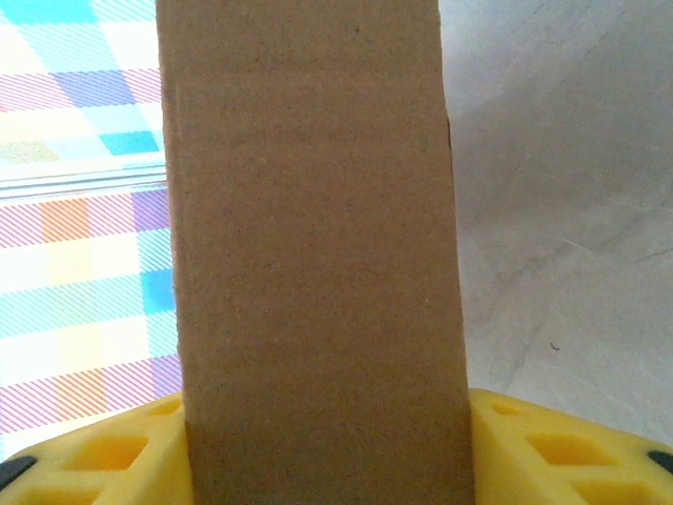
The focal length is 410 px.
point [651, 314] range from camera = 0.142 meters.
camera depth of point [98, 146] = 0.750 meters.
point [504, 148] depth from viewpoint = 0.204 meters.
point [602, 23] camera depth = 0.144 meters.
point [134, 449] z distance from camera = 0.072 meters.
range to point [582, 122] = 0.158 meters.
